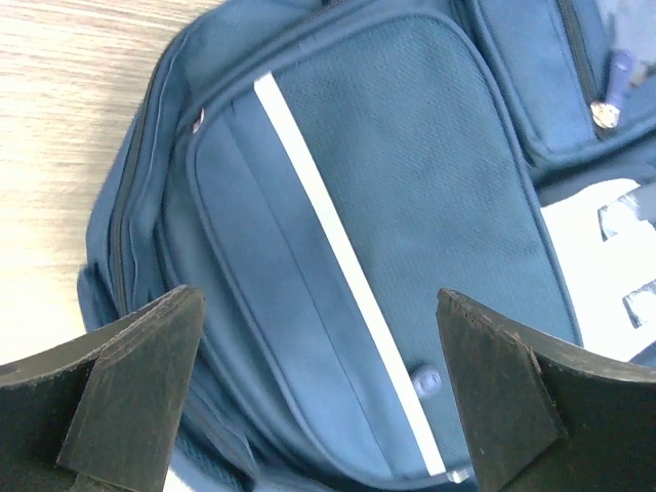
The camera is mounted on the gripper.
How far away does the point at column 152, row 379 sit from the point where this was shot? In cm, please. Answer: 10.5
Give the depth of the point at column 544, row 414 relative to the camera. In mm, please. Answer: 77
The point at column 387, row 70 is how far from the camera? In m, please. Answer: 0.172
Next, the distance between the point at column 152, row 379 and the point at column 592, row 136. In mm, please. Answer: 229
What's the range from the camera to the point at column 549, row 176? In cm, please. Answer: 21.0
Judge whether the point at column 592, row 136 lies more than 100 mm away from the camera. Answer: yes
